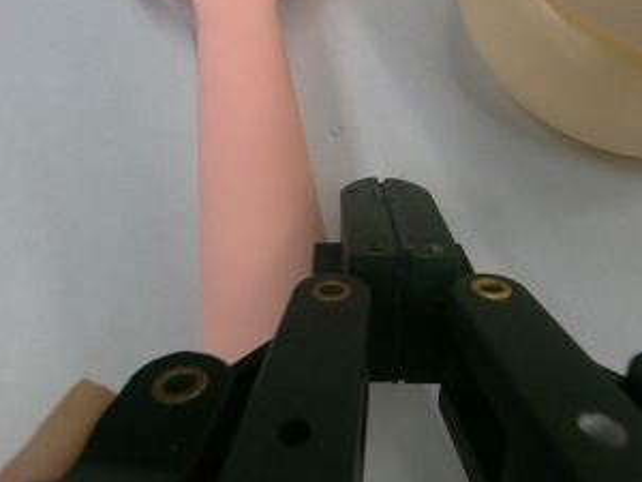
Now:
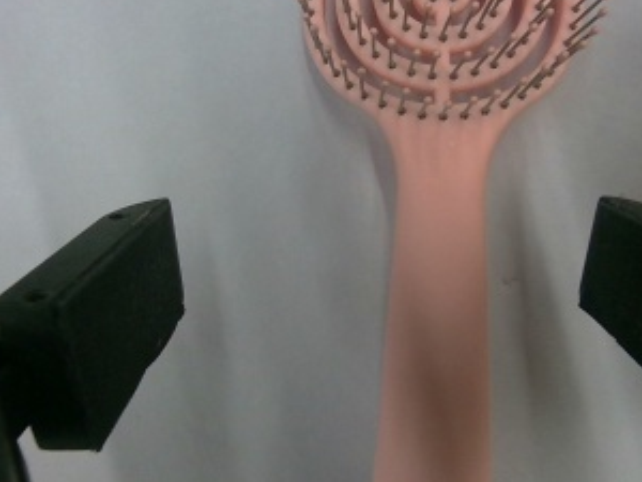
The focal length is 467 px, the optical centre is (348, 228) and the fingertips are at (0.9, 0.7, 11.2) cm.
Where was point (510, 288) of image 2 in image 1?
[338, 138]
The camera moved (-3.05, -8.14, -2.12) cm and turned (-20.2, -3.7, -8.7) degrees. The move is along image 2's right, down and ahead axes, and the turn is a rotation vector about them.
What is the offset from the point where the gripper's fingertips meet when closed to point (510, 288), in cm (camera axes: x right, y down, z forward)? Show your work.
Match in image 1: (338, 138)
Lens distortion: small
With the camera's turn undone = (338, 138) rotated by (20.2, 3.7, 8.7) degrees = (399, -52)
Parallax in y = -52 - 288 = -340 px
Pixels from centre = -52 - 228 = -280 px
Depth = (focal length * move down - pixels from centre * move ahead) / parallax = (467 * (-8.14) - (-280) * (-2.12)) / (-340) = (-3801.38 - 593.6) / (-340) = -4394.98 / (-340) = 12.9 cm
Right of the camera = (x - centre x) * depth / focal length = (510 - 348) * 12.9 / 467 = 4.5 cm
Down from the camera = (y - centre y) * depth / focal length = (288 - 228) * 12.9 / 467 = 1.7 cm
From the fingertips = (right, down, depth) - fingertips = (4.5, 1.7, 12.9) - (0.9, 0.7, 11.2) = (3.6, 1.0, 1.7) cm
Between the fingers? maybe
